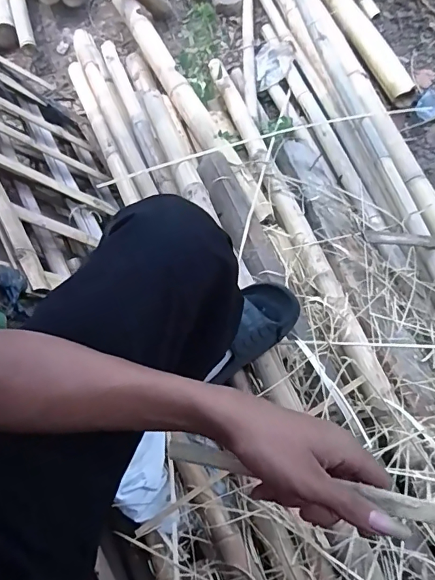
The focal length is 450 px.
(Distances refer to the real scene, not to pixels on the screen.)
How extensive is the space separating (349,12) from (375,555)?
1.519 metres

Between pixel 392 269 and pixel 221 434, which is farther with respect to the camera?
pixel 392 269

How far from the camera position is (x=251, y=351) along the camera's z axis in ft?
2.459

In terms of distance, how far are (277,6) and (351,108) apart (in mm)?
546

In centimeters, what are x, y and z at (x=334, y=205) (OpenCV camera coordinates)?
(28.5, -20.5, 109.1)

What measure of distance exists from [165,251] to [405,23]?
1581 mm

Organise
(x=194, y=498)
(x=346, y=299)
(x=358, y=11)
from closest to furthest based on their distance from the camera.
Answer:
1. (x=194, y=498)
2. (x=346, y=299)
3. (x=358, y=11)

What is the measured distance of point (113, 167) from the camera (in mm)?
1072

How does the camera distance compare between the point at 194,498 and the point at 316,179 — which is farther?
the point at 316,179

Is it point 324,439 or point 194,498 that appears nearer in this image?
point 324,439

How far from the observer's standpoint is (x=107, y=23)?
5.192 feet

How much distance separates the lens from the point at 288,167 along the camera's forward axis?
1163mm

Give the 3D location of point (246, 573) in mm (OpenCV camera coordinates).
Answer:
(42, 407, 646)

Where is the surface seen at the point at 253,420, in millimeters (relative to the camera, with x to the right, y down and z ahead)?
(25, 91, 313)

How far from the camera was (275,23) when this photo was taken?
1.492m

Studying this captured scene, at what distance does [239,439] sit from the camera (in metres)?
0.308

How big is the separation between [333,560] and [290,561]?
0.062 metres

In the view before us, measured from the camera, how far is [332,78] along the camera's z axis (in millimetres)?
1288

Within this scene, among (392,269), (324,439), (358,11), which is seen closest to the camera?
(324,439)

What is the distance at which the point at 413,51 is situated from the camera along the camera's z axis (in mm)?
1493

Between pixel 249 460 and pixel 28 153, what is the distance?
1.064 meters

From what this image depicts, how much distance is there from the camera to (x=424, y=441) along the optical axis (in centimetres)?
71.8

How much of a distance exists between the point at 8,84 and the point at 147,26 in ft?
1.680
